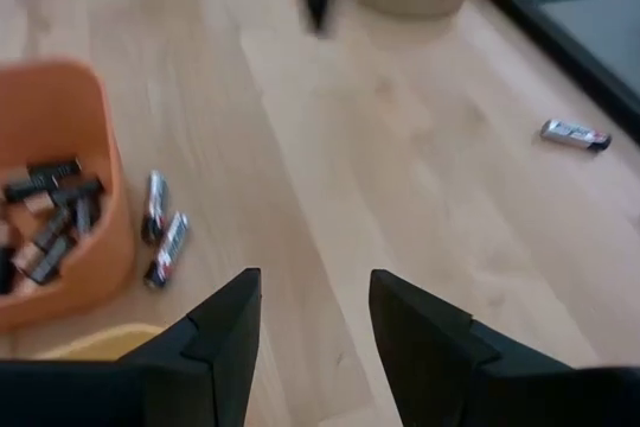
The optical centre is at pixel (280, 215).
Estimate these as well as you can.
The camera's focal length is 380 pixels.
Describe the battery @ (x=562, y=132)'s position with the gripper's fingertips as the reference point: three values x, y, z in mm, camera axes x right, y down, z forward.
Answer:
(225, -88, 211)
